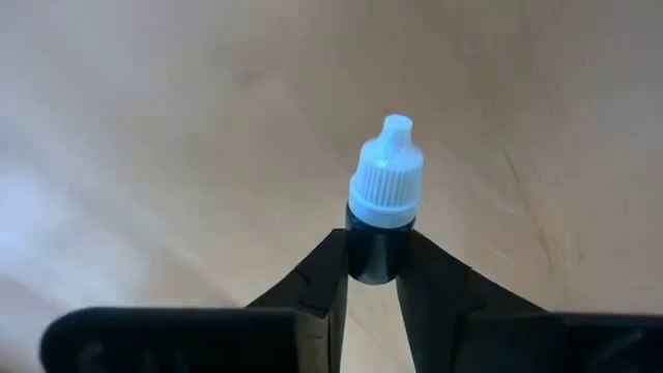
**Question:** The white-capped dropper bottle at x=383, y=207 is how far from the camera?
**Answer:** Depth: 0.082 metres.

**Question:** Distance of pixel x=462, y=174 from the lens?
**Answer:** About 0.111 metres.

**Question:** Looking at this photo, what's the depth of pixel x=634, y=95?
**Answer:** Maybe 0.092 metres.

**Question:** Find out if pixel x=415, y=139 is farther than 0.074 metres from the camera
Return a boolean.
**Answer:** True

